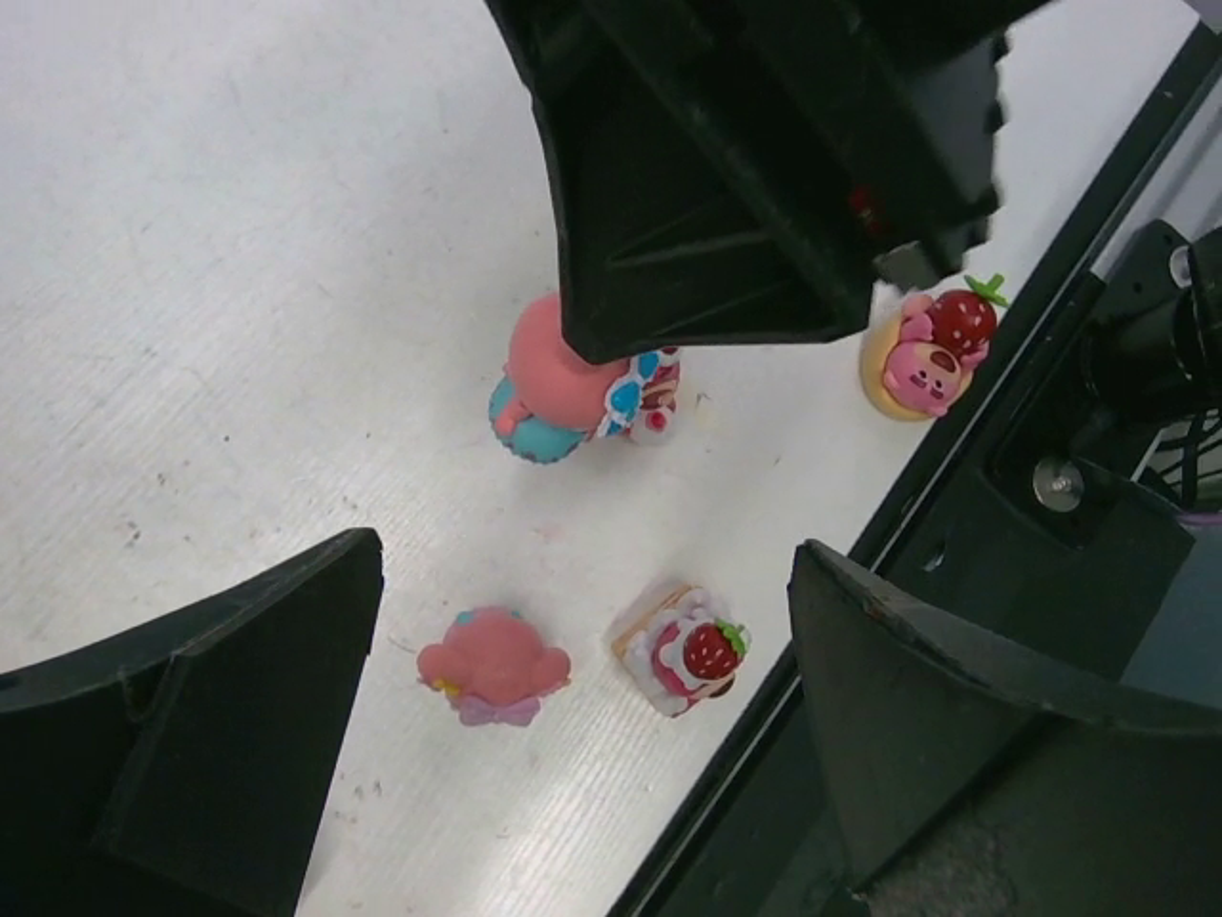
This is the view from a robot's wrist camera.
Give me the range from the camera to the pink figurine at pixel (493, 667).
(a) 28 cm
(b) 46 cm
(a)
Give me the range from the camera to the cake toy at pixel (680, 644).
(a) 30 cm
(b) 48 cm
(a)
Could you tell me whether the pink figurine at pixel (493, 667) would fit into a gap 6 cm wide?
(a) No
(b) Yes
(b)
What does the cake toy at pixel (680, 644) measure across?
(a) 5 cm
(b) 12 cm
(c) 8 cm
(a)
